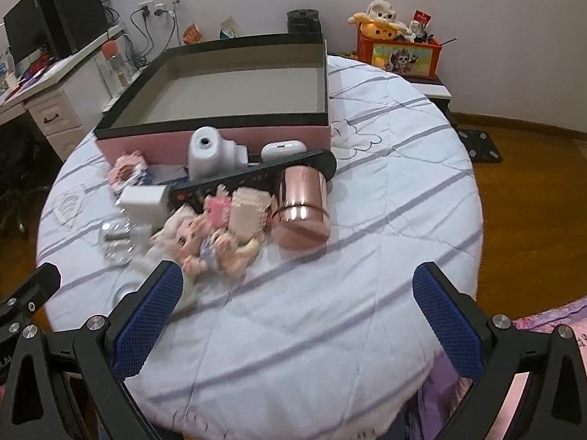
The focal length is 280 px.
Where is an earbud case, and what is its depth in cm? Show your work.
Location: (283, 149)
Edge pixels: (260, 154), (303, 143)
Span in the image = √((303 − 260)² + (154 − 143)²) = 44 px
Physical span ≈ 4.0 cm
Depth = focal length × physical span / span in the image = 280 × 4.0 / 44 = 25.5 cm
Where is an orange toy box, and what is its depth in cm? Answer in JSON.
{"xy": [400, 55], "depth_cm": 94.3}
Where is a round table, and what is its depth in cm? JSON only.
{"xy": [346, 305], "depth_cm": 18.4}
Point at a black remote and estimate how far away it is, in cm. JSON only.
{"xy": [252, 178], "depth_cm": 22.9}
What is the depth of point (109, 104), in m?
1.011
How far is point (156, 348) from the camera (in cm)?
16.4
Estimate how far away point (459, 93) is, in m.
1.293
